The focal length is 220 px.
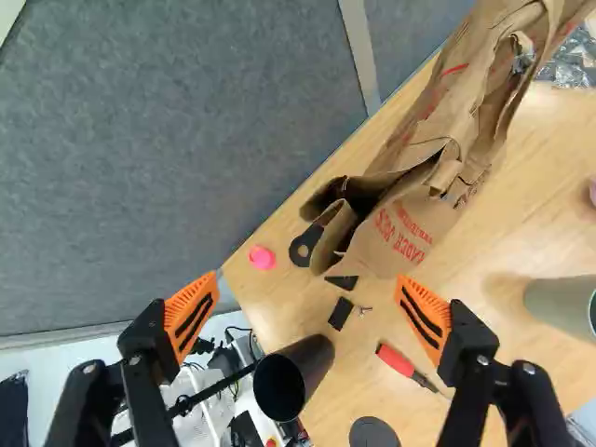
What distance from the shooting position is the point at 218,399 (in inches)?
23.10

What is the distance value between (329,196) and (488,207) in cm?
38.5

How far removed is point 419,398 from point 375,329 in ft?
0.425

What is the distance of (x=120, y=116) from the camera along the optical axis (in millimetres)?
275

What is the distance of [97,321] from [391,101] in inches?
34.56

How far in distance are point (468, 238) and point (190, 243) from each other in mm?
580

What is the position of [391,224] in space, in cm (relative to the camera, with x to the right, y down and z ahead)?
(11.2, -0.9, 28.8)

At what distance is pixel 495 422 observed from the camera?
1.102 feet

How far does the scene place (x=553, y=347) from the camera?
0.324 meters

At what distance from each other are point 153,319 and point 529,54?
0.946ft

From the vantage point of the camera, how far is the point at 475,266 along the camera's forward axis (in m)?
0.386

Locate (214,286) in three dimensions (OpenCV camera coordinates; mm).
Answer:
(-70, 42, 173)

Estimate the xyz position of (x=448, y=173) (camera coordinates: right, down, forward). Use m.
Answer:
(0.096, -0.039, 0.148)

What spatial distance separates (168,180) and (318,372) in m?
0.404

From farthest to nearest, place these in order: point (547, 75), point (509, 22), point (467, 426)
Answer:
point (547, 75) > point (509, 22) > point (467, 426)

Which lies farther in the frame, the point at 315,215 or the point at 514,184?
the point at 514,184

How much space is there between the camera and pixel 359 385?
0.429 m

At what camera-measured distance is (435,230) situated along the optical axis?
0.361 m

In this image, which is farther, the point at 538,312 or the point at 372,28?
the point at 372,28

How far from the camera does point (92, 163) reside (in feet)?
0.964

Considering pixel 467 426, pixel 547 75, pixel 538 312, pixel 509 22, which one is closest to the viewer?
pixel 467 426

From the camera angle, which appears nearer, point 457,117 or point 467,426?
point 467,426

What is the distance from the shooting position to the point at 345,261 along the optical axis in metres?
0.157
